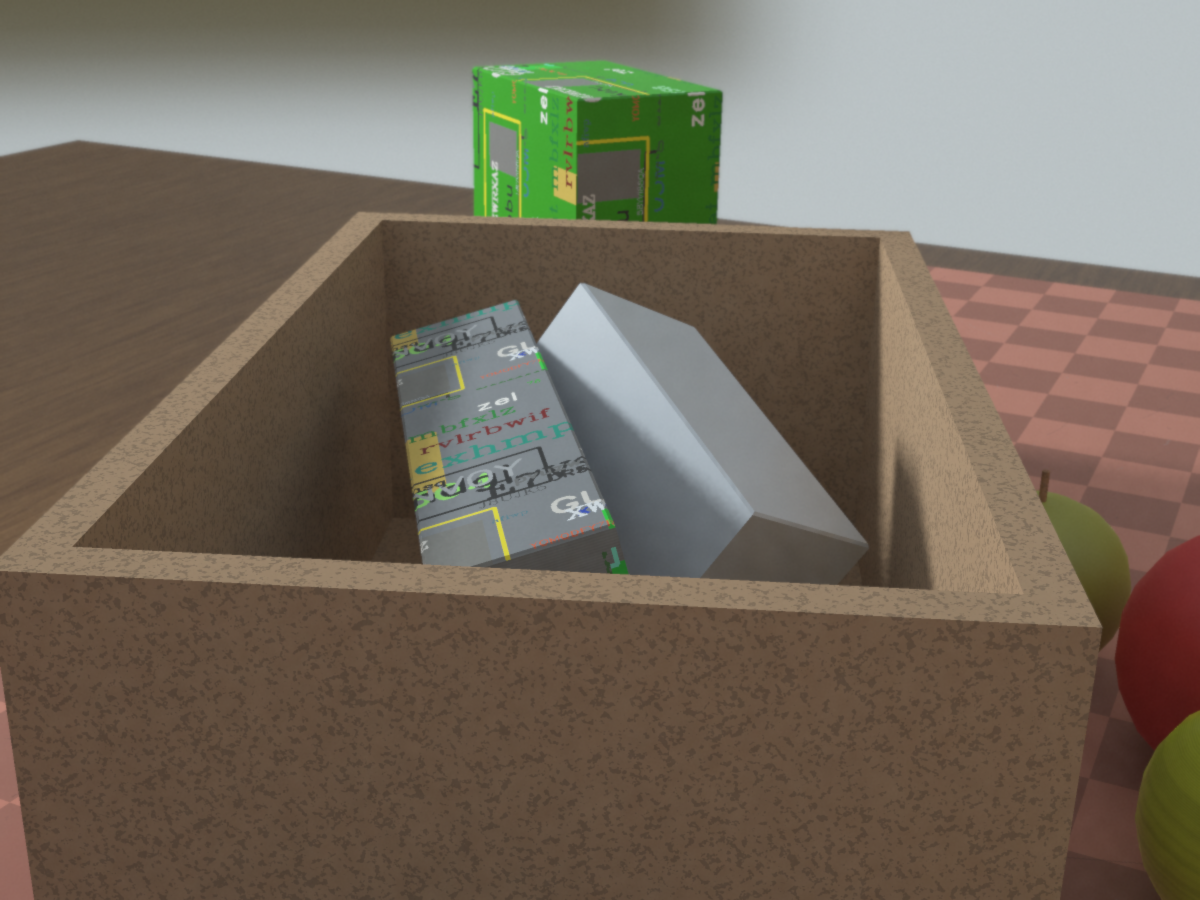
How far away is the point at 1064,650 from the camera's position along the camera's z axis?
0.265 m

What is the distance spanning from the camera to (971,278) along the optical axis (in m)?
0.949

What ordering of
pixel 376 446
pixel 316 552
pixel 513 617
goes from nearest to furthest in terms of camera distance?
pixel 513 617
pixel 316 552
pixel 376 446

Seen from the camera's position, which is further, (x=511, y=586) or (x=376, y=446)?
(x=376, y=446)

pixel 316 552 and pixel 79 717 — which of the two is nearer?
pixel 79 717

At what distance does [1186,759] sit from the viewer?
0.352m

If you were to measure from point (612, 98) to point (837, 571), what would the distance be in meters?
0.236

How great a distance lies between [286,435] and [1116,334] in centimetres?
56.1

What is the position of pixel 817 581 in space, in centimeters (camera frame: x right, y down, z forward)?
(6.0, 3.6, 41.8)

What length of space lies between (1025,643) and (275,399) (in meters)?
0.229

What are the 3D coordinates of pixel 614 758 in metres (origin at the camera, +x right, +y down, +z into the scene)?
(0.003, 0.057, 0.280)

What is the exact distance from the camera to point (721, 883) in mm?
289

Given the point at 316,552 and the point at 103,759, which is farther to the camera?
the point at 316,552

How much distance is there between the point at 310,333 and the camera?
45.2cm

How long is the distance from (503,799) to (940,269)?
0.745 meters

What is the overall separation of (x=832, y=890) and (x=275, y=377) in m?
0.213

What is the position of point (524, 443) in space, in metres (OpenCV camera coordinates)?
(-0.019, -0.002, 0.385)

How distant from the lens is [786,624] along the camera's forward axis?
26.8 centimetres

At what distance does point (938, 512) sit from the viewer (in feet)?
1.233

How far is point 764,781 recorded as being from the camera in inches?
11.01

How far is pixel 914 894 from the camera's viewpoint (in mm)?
286

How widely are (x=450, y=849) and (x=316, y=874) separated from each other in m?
0.028

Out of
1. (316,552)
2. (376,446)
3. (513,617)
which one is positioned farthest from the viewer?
(376,446)
